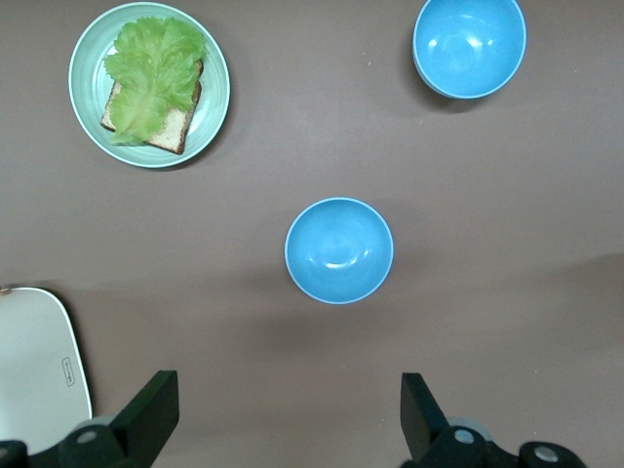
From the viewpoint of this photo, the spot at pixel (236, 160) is 19.9 inches away.
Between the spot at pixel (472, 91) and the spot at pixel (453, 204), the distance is 5.8 inches.
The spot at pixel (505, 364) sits 21.5 inches from the camera.
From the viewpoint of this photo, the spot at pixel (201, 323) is 21.0 inches away.
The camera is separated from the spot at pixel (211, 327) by 21.0 inches.
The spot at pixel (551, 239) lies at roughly 20.6 inches from the camera.
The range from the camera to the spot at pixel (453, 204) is 20.3 inches.
